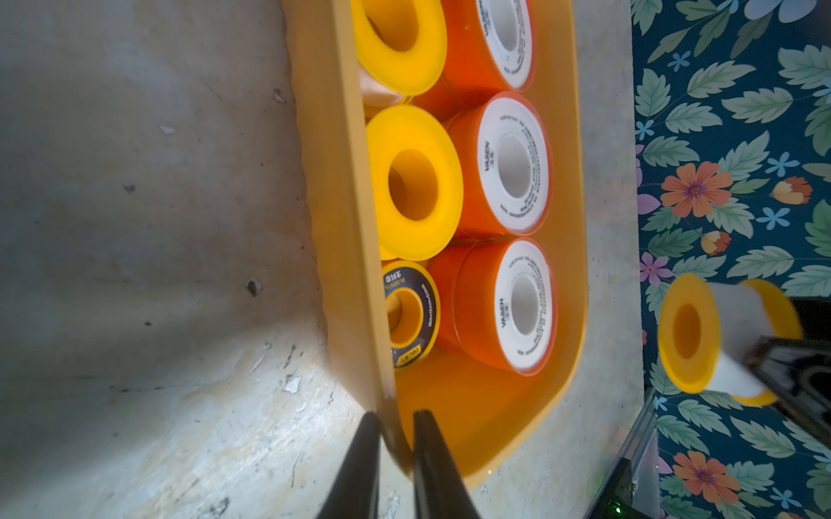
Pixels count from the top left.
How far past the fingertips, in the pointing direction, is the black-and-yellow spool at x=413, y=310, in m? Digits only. 0.051
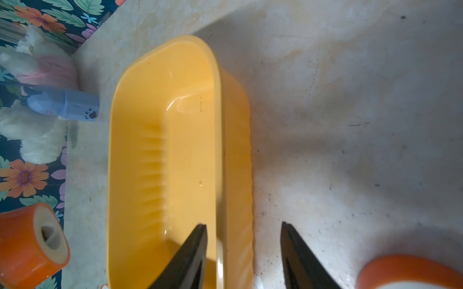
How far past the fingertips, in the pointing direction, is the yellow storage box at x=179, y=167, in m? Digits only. 0.112
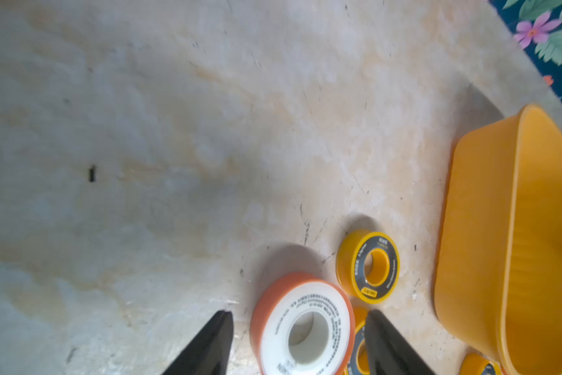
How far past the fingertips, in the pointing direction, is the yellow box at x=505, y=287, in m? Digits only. 0.063
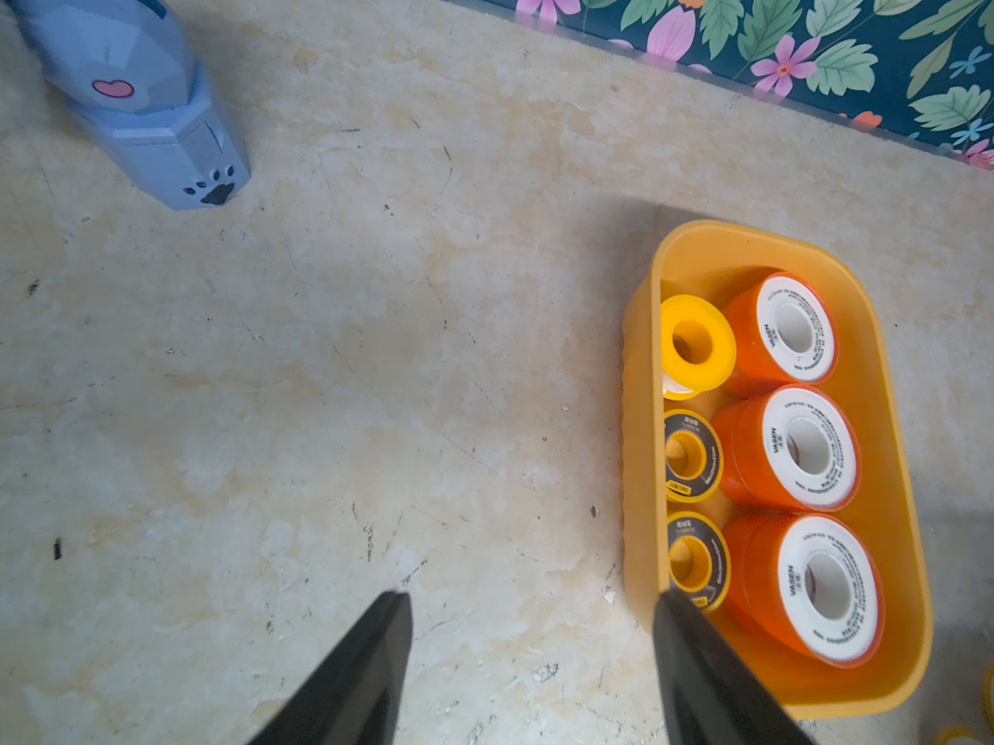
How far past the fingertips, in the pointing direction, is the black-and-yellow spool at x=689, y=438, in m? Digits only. 0.160
